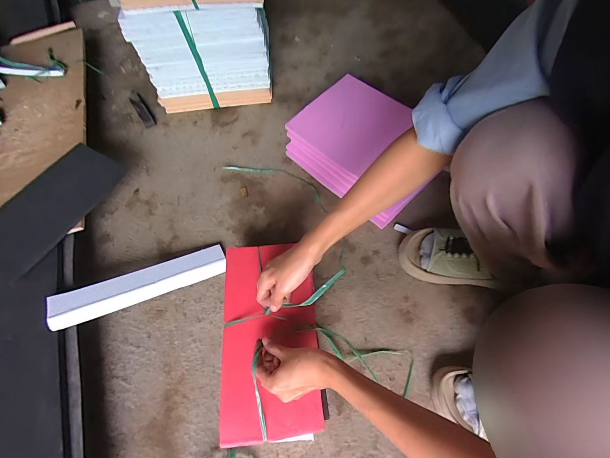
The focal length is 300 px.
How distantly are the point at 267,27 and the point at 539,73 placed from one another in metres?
0.75

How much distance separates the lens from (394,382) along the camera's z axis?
1.612ft

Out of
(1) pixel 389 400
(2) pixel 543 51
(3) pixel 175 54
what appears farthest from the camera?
(3) pixel 175 54

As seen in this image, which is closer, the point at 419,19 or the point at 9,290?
the point at 9,290

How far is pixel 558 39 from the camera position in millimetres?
209

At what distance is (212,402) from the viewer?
0.48m

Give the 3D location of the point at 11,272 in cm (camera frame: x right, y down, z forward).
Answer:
(-52.0, 7.8, 53.2)

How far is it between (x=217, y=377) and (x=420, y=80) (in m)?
0.90

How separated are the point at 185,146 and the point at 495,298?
0.75m

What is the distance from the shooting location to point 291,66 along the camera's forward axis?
853 millimetres

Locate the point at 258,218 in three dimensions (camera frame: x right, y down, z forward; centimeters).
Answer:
(-10.0, -2.3, 64.5)

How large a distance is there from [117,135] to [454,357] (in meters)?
0.91

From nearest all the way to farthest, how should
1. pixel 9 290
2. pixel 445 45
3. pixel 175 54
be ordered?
pixel 9 290, pixel 175 54, pixel 445 45

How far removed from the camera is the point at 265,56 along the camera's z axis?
699mm

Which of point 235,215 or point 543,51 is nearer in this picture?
point 543,51

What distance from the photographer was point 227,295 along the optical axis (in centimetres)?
49.7

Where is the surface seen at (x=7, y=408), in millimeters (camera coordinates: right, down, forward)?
(-446, 269, 450)

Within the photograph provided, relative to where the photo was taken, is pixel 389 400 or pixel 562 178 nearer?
pixel 562 178

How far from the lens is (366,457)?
1.458 ft

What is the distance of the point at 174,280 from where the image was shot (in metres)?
0.55

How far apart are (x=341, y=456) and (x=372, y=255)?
331mm

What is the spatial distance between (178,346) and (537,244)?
1.755ft

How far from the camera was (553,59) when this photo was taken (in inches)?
8.39
